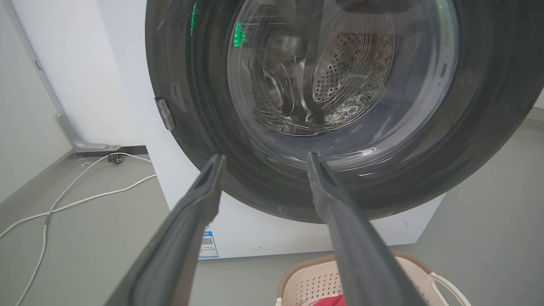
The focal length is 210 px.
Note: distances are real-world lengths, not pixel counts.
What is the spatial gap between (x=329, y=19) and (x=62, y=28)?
987 millimetres

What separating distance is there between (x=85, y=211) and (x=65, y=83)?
542 millimetres

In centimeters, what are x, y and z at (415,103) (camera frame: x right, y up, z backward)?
(23.9, 7.3, -34.1)

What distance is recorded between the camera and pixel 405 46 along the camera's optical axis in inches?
12.51

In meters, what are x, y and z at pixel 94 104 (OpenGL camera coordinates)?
(-0.765, 0.185, -0.894)

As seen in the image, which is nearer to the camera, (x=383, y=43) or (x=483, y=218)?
(x=383, y=43)

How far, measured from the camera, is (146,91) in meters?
0.299

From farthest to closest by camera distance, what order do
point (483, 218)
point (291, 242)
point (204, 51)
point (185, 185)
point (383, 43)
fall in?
point (483, 218) > point (291, 242) > point (185, 185) > point (383, 43) > point (204, 51)

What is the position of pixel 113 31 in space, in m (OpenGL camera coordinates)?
(-0.200, 0.148, -0.259)

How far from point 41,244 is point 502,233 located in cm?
141.9

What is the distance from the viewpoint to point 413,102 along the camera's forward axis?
0.343 metres

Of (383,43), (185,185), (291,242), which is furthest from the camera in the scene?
(291,242)

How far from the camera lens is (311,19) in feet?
0.980

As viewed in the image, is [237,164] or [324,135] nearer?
[237,164]

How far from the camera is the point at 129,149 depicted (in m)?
1.024

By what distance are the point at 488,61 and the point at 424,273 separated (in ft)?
1.212

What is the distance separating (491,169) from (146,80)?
124.0 centimetres

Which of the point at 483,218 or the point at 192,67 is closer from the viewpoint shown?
the point at 192,67

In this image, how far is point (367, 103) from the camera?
0.387 meters

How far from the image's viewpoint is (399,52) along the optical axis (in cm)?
32.8

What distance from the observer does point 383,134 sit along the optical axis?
37.7 cm

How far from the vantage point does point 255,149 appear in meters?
0.358

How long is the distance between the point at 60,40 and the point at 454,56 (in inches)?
46.57
